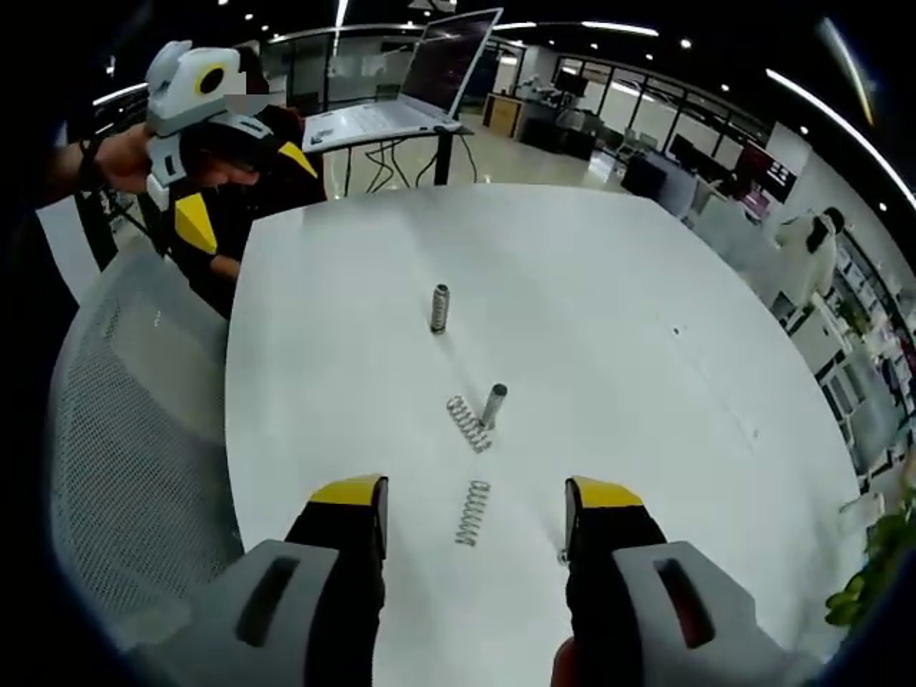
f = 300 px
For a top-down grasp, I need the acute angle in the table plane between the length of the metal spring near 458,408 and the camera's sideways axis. 58 deg
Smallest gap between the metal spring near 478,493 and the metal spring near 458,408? 2.7cm
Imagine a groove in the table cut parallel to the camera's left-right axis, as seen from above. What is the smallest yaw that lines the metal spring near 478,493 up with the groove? 74 deg
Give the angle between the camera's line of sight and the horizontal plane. 50 deg
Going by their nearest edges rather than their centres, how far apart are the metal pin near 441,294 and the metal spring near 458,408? 7.4cm
